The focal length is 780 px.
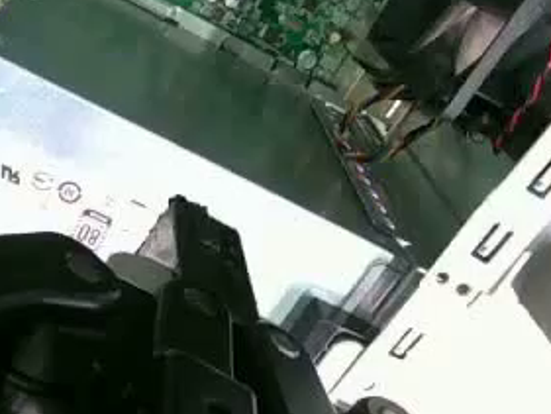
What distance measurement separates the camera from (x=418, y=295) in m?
0.227

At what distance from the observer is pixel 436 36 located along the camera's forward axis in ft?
0.822

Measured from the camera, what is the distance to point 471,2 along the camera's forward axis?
239 millimetres

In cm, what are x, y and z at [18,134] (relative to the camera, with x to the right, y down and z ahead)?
(-6.9, -2.0, 20.6)

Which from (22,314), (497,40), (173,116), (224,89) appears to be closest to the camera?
(22,314)

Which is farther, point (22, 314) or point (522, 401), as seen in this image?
point (522, 401)

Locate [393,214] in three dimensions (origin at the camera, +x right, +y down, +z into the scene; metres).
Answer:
(0.037, 0.003, 0.266)

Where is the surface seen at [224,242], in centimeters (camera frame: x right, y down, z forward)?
(-1.0, 0.7, 15.6)

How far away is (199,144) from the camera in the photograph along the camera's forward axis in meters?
0.226

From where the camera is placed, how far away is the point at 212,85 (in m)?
0.295

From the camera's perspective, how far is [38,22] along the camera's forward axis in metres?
0.242

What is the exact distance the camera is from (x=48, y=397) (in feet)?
0.355

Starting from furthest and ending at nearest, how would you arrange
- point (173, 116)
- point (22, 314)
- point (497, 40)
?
1. point (173, 116)
2. point (497, 40)
3. point (22, 314)

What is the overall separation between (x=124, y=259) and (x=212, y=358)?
0.036 meters

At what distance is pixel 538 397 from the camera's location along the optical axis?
47.1 cm

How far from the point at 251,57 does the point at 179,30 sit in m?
0.035

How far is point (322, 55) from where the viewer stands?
354 mm

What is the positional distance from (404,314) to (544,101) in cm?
6.6

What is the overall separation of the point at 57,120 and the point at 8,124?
0.044 ft

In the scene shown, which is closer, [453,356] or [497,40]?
[497,40]

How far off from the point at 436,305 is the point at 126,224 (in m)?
0.090

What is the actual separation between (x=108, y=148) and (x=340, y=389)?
0.328ft
